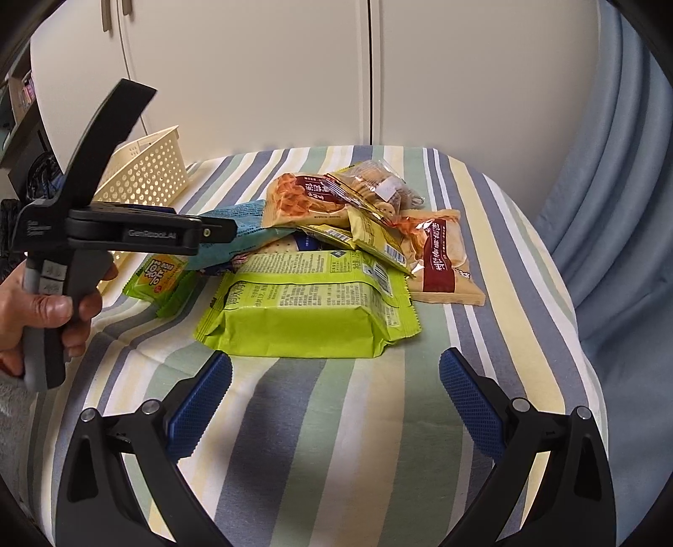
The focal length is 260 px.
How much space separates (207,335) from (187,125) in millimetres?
391

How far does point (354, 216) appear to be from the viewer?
21.1 cm

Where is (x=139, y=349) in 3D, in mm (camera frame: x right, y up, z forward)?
(-147, -54, 148)

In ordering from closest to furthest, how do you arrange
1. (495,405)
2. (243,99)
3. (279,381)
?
1. (495,405)
2. (279,381)
3. (243,99)

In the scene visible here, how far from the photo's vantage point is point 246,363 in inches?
6.01

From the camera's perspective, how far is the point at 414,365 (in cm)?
14.8

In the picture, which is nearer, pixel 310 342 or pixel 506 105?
pixel 310 342

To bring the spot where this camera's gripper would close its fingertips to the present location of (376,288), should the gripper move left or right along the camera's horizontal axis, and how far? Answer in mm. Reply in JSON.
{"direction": "right", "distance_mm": 25}

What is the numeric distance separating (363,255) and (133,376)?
191 mm

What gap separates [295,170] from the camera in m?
0.34

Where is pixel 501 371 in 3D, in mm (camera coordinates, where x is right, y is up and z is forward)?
(105, -60, 133)

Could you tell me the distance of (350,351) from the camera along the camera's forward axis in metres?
0.16

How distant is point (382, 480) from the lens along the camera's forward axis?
0.300 feet

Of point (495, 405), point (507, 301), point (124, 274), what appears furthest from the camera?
point (124, 274)

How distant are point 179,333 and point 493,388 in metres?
0.21

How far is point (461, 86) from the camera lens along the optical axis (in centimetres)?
26.2

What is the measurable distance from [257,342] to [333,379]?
0.06 metres

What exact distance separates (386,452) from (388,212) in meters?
0.18

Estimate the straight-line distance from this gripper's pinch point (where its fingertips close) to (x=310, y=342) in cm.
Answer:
3.2

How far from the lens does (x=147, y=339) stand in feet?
0.53

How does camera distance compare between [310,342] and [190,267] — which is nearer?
[310,342]

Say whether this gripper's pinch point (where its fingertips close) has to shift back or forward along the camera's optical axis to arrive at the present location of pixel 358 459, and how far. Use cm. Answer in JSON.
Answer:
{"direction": "back", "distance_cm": 2.9}

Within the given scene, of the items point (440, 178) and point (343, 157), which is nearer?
point (440, 178)

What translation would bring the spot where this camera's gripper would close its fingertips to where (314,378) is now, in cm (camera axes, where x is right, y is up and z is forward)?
(-1.3, -2.1, 1.1)

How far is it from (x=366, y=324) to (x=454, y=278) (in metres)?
0.09

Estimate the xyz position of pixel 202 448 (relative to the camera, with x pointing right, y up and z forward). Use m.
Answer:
(-0.072, -0.092, 0.103)

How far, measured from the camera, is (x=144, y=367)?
5.30 inches
